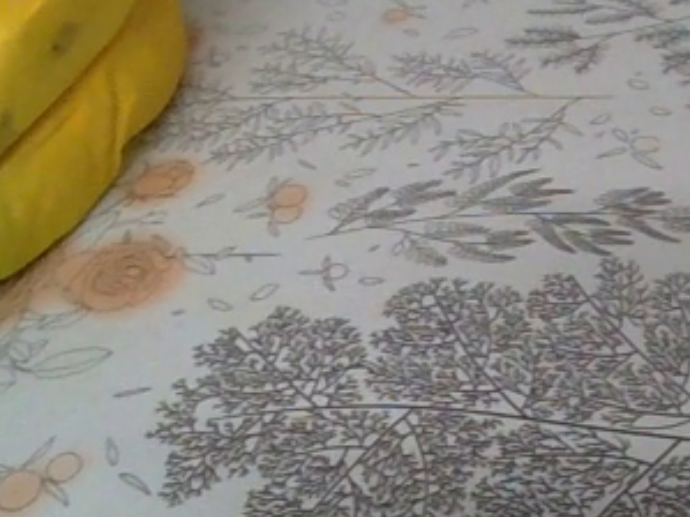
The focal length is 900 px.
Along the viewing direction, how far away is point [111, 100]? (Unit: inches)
11.2 in
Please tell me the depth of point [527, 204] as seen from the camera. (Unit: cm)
25.2 cm
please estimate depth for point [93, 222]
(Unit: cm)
28.6 cm
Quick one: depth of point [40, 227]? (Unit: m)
0.270 m
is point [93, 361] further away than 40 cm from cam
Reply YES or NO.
NO
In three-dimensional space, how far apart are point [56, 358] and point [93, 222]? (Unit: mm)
51 mm
